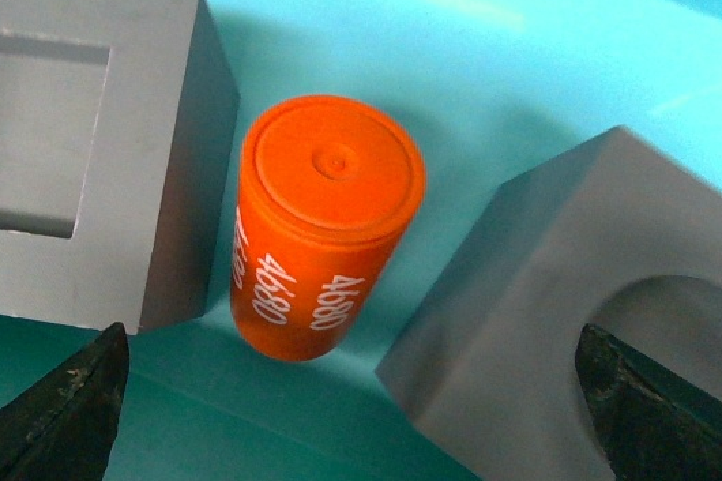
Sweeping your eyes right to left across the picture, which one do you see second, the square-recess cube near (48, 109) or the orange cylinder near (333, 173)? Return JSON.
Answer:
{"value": "the square-recess cube"}
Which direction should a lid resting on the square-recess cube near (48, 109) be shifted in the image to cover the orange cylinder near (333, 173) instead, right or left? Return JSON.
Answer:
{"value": "right"}
